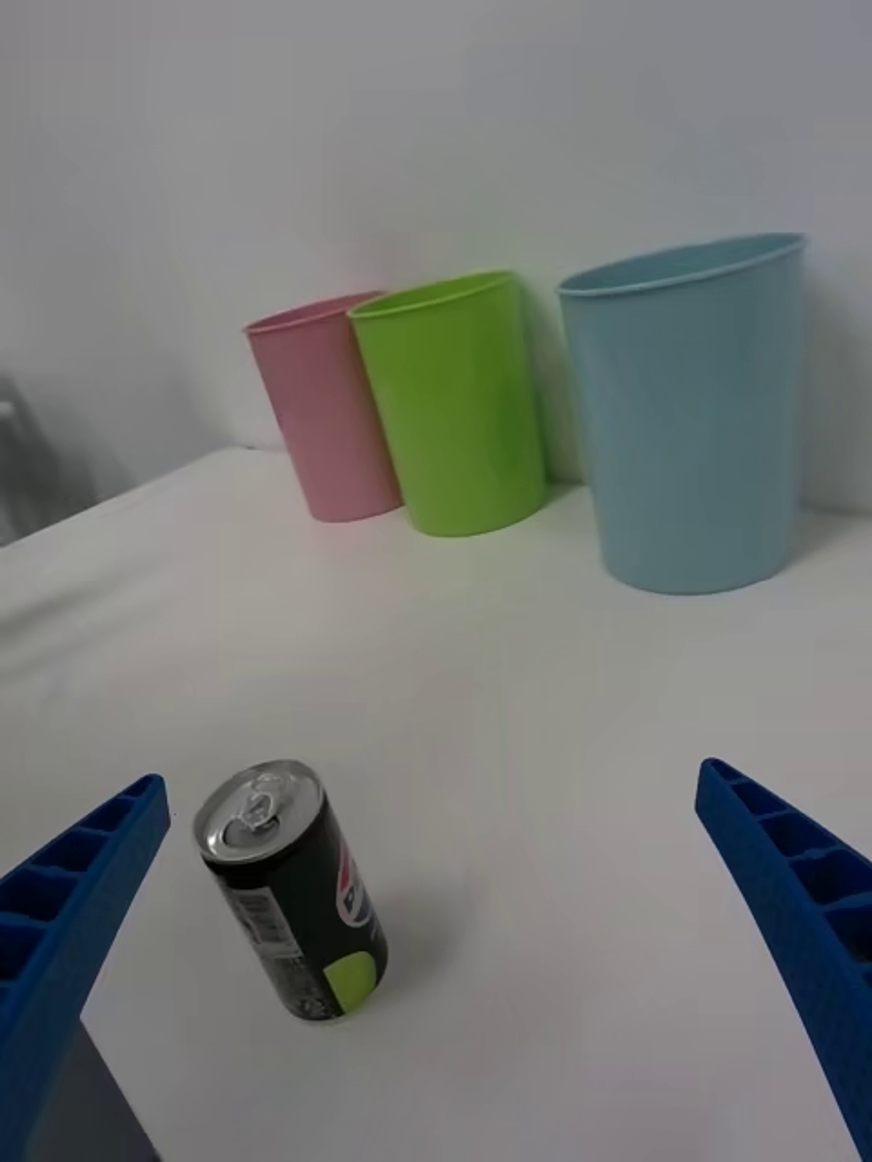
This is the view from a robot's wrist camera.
1. Which one is farther, camera-wise: the pink bin near <327, 409> or the aluminum can?
the pink bin
2. Which one is farther, camera-wise: the lime green bin near <453, 403> or the light blue bin near <691, 433>?
the lime green bin
3. how wide the aluminum can is? Answer in inches.
approx. 2.0 inches
4. How long is the aluminum can in reality? Answer in inches.
approx. 4.4 inches
